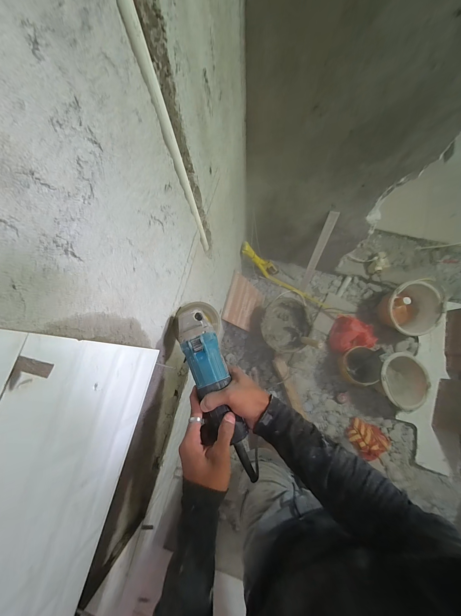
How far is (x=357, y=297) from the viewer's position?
4.491ft

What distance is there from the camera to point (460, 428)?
3.646ft

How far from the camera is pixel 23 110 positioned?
5.89 inches

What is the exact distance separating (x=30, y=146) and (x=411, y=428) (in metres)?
1.594

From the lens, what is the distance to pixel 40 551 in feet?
0.740

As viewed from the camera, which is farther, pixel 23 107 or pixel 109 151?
pixel 109 151

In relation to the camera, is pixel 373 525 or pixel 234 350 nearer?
pixel 373 525

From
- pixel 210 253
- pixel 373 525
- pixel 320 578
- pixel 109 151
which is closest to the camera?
pixel 109 151

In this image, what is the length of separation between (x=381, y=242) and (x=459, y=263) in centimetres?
42.1

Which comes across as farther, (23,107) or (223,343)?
(223,343)

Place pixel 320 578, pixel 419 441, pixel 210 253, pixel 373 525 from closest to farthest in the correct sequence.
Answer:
pixel 320 578
pixel 373 525
pixel 210 253
pixel 419 441

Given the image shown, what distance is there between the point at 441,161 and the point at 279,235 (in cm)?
106.8

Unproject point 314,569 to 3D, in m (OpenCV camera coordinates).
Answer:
(0.101, 0.311, 0.282)

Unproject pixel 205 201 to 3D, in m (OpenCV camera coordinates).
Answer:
(-0.054, -0.232, 0.517)

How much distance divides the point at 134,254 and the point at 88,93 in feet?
0.512

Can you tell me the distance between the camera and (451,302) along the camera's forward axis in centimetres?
128.6

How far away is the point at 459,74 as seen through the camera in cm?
46.4

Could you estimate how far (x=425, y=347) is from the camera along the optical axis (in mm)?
1248

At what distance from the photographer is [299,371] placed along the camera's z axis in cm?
130.5

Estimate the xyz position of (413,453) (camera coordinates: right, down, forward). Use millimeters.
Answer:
(883, 701, 1142)

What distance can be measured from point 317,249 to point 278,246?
239 millimetres

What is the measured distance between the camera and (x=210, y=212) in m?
0.567

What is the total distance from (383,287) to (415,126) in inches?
34.52
